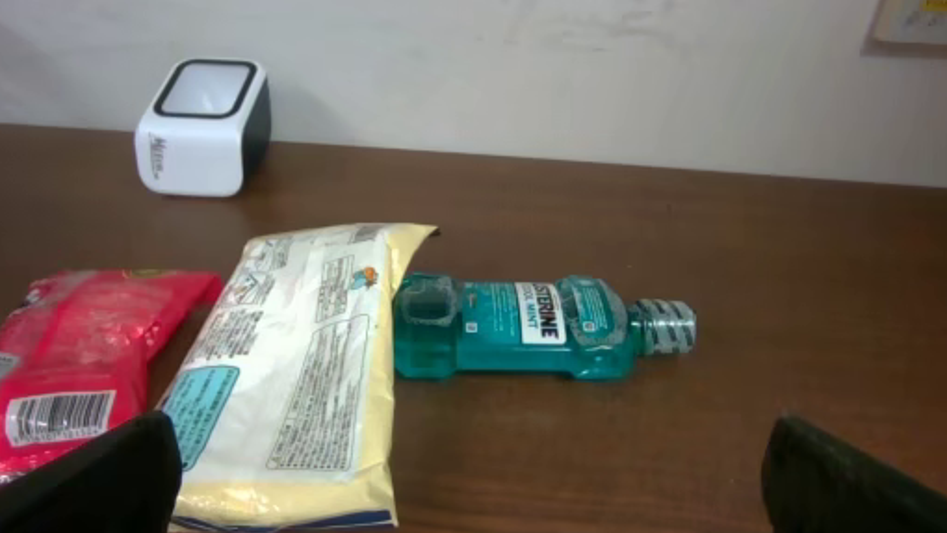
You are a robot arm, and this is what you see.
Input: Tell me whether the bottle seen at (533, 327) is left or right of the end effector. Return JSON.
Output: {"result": "right"}
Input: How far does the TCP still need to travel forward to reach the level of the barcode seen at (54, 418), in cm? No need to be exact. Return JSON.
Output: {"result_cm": 13}
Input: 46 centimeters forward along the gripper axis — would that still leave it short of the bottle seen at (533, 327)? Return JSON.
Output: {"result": false}
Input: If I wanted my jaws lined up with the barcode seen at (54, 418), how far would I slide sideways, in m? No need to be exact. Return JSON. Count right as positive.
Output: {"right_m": -0.18}
